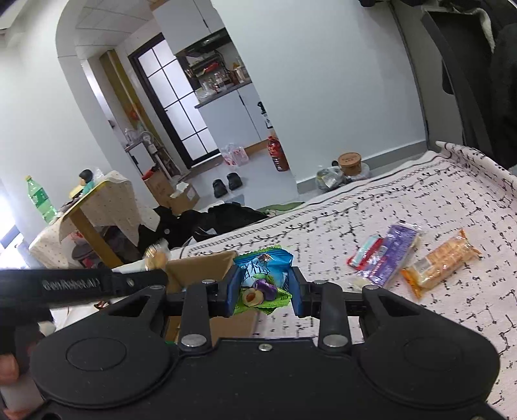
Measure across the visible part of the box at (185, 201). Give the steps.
True span ≈ 21.5 cm
Endpoints: (173, 192), (193, 207)
Span in pixels = √((193 - 173)² + (207 - 192)²) = 25 px
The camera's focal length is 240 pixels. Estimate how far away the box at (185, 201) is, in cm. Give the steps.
Depth = focal length × true span / span in pixels = 240 × 21.5 / 25 = 206.4 cm
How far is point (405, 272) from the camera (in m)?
0.267
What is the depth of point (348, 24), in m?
0.936
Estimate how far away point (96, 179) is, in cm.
78.9
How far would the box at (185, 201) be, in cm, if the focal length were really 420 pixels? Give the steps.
Depth = focal length × true span / span in pixels = 420 × 21.5 / 25 = 361.2 cm
